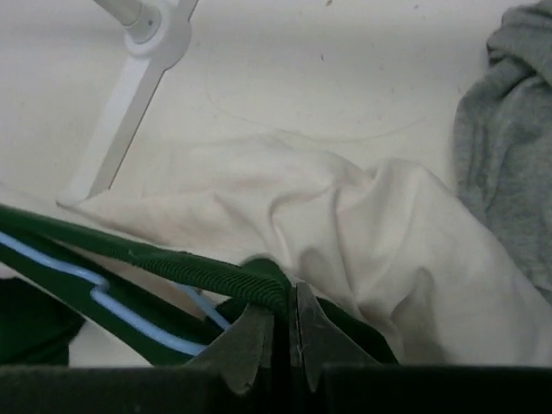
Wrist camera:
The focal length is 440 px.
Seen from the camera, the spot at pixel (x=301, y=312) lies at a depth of 11.0cm.
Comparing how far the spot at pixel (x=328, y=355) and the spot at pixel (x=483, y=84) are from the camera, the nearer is the spot at pixel (x=328, y=355).
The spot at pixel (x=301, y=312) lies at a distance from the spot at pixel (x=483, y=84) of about 19.7cm.
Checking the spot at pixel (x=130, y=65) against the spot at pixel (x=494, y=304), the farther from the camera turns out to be the spot at pixel (x=130, y=65).
